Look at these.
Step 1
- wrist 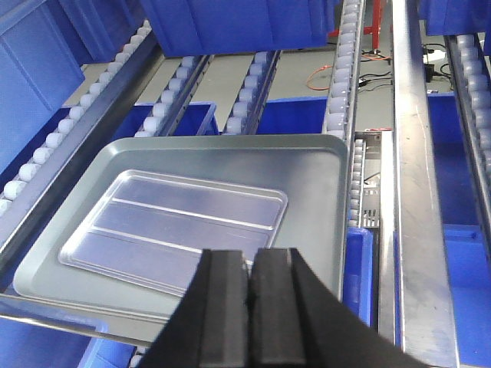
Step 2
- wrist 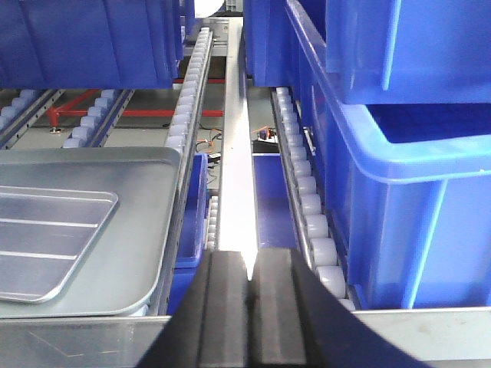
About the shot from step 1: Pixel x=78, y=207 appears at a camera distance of 48.2 cm.
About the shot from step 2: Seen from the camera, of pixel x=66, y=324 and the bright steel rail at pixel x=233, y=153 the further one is the bright steel rail at pixel x=233, y=153.
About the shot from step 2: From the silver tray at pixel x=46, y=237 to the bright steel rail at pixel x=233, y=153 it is 23.3 cm.
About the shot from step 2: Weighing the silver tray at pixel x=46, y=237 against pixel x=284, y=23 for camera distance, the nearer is the silver tray at pixel x=46, y=237.
